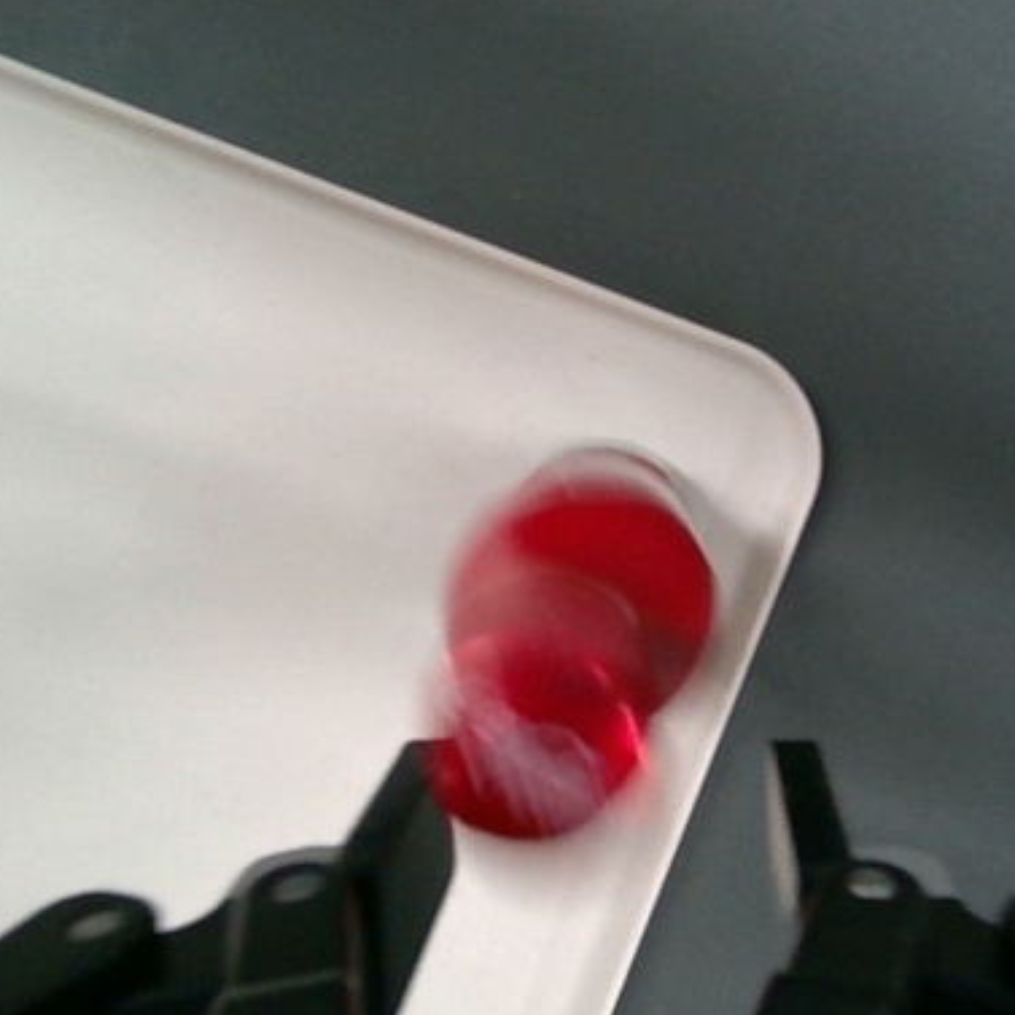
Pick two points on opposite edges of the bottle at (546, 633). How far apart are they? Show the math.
Physical size ≈ 4.2 cm
Endpoints: (450, 582), (666, 698)
Size in pixels = √((666 − 450)² + (698 − 582)²) = 245 px
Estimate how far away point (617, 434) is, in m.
0.309
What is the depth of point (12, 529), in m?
0.301
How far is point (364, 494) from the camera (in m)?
0.306
